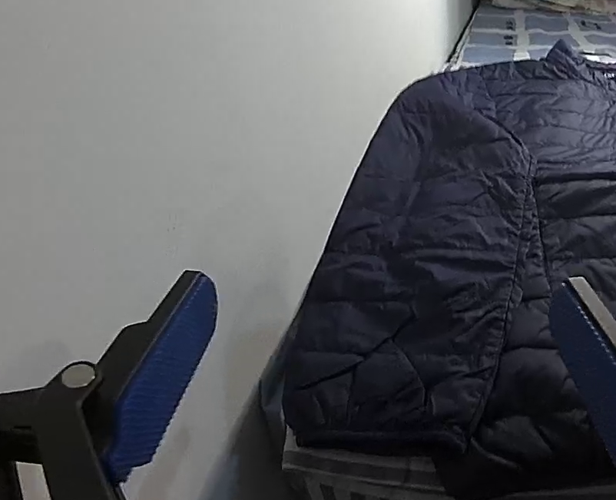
Of the spot at x=468, y=273 and the spot at x=395, y=115, the camera is closer to the spot at x=468, y=273.
Between the spot at x=305, y=70 and the spot at x=200, y=157, the one closer to the camera is the spot at x=200, y=157.
Along the camera's viewing axis, the spot at x=480, y=319 is 324 millimeters out.
The z-distance from the camera to the spot at x=339, y=148 is 435 millimeters.
From the spot at x=200, y=157 to the spot at x=305, y=70 it is 144 millimeters.
Looking through the camera, the spot at x=480, y=480 is about 244 millimeters away.
